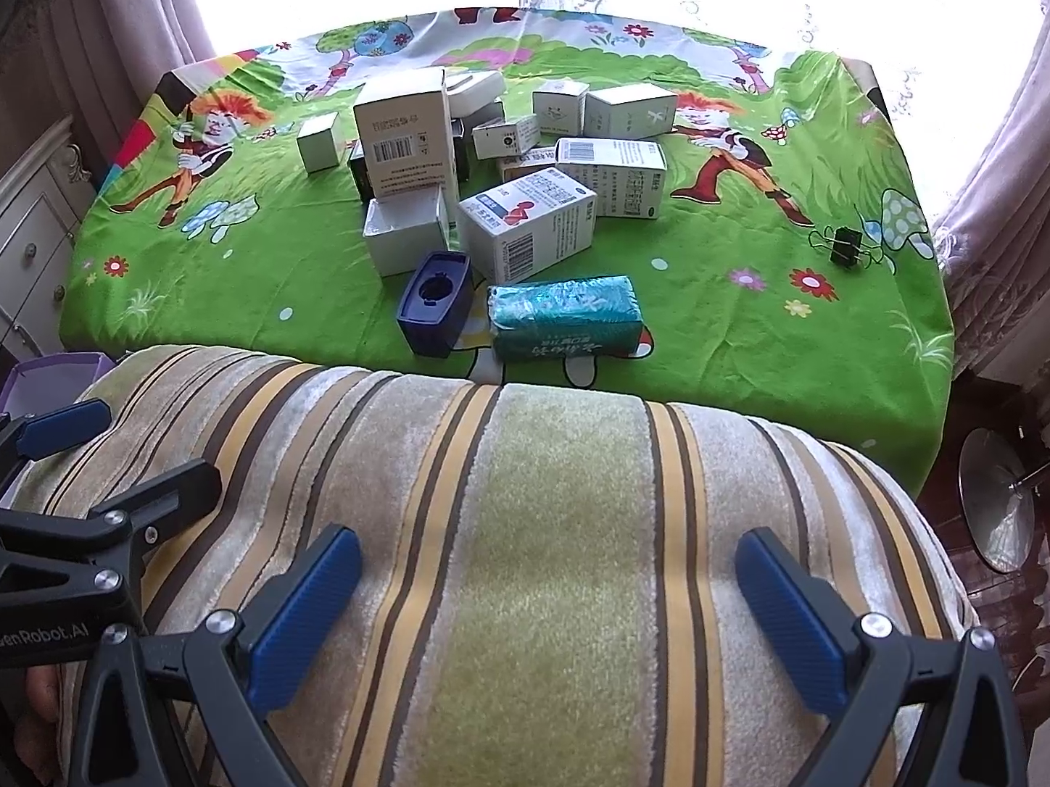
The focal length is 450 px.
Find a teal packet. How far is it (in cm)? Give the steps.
Position in the image: (567, 318)
Opposite edges: (490, 323), (642, 316)
Apparent size = √((642 − 490)² + (323 − 316)²) = 152 px
True size ≈ 6.8 cm
Distance = focal length × true size ÷ apparent size = 450 × 6.8 ÷ 152 = 20.1 cm
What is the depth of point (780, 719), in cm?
7.1
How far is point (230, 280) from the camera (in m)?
0.255
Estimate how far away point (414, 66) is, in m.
0.486
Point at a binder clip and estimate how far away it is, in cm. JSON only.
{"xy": [848, 246], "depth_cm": 24.9}
